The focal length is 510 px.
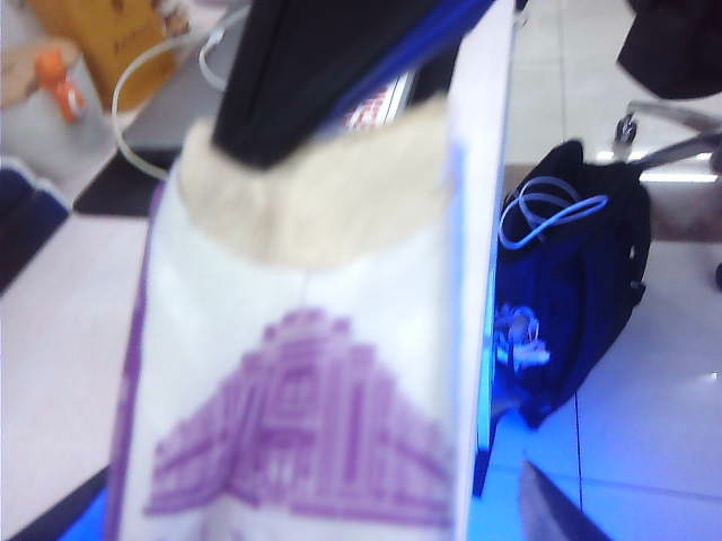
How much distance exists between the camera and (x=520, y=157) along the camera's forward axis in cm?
153.3

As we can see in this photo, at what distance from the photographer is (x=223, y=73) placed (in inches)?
18.10

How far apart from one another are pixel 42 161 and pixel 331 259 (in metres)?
0.438

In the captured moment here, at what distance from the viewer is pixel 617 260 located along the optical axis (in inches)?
32.88

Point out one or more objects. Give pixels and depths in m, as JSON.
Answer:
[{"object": "tissue", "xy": [317, 196], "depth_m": 0.074}]

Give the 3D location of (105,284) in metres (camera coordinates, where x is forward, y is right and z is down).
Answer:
(0.336, -0.173, 0.008)

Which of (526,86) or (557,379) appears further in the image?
(526,86)

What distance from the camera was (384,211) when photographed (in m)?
0.071

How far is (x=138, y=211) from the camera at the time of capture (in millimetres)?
380

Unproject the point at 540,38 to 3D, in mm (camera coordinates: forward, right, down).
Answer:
(1982, 655, -898)

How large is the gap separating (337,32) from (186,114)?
374mm

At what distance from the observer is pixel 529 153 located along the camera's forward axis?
60.42 inches

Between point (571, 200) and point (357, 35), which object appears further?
point (571, 200)

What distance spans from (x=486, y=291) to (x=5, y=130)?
0.368m

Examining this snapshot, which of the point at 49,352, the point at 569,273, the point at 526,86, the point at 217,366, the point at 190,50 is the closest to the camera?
the point at 217,366

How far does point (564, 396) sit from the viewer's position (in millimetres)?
905

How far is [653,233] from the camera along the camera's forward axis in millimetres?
1229

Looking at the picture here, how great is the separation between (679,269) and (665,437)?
419 millimetres
